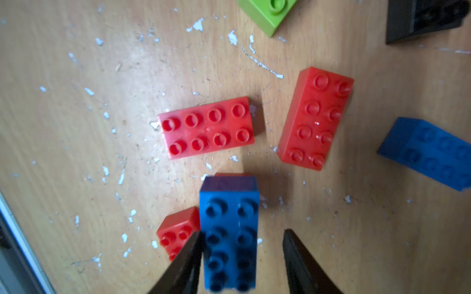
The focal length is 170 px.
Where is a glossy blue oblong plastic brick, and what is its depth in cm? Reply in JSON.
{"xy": [229, 211], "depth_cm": 8.6}
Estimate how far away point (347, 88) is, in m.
0.11
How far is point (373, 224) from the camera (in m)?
0.16
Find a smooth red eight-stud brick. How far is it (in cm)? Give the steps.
Position in the image: (207, 127)
Opposite edges: (164, 137), (251, 119)
Size in the image = √((251 − 164)² + (137 − 119)²) = 89 px
Physical size ≈ 6.2 cm
Distance from the camera = focal length × physical size ÷ size in the image = 170 × 6.2 ÷ 89 = 11.8 cm
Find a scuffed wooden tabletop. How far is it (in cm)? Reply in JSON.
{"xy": [76, 114], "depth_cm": 13.1}
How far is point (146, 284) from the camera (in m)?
0.18
